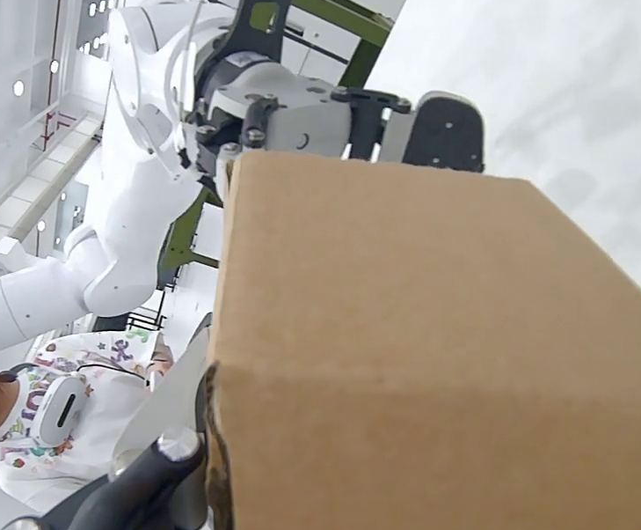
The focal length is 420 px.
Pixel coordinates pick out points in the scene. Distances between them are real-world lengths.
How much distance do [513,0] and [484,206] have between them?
12.87 inches

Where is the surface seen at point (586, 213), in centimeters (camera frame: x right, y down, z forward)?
(13.7, -2.7, 24.1)

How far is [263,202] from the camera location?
0.291ft

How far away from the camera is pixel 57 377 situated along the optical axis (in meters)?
0.787

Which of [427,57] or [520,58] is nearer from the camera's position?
[520,58]

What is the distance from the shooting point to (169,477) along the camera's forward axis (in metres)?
0.069

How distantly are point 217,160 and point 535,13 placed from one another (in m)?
0.263

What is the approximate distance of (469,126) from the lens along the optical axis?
0.222 metres

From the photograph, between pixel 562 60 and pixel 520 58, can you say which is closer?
pixel 562 60

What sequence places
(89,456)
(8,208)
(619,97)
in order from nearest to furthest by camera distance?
1. (619,97)
2. (89,456)
3. (8,208)

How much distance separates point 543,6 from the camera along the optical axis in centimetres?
31.8

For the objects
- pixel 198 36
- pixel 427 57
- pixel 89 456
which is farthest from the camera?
pixel 89 456

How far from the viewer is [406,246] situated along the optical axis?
82mm

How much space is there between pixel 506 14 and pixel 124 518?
1.350 feet

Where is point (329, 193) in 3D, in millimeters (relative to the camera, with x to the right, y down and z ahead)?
(1, -16, 97)

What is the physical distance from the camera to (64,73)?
5759 millimetres

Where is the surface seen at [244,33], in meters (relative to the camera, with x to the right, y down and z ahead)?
(-0.046, -0.140, 0.259)

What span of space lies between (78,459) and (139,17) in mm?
808

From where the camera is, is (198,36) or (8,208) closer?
(198,36)

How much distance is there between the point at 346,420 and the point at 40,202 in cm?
640.9

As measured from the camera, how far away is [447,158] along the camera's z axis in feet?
0.762

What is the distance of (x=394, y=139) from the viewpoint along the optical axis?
0.237 m

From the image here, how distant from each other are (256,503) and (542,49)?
347 mm
